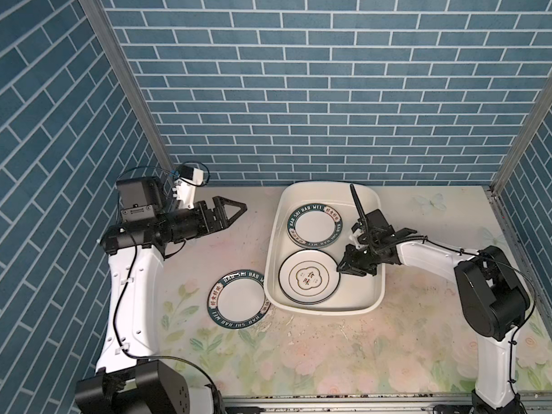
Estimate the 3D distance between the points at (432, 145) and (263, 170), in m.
0.600
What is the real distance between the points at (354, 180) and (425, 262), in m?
0.644
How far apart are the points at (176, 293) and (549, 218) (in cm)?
111.9
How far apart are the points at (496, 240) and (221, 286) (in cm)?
87.9
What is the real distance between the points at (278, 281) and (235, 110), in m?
0.531
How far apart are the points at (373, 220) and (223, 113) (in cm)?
60.0
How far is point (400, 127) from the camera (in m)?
1.077
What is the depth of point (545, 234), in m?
1.008
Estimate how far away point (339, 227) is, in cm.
108.1
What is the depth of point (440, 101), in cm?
100.5
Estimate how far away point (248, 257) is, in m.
1.054
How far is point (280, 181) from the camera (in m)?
1.261
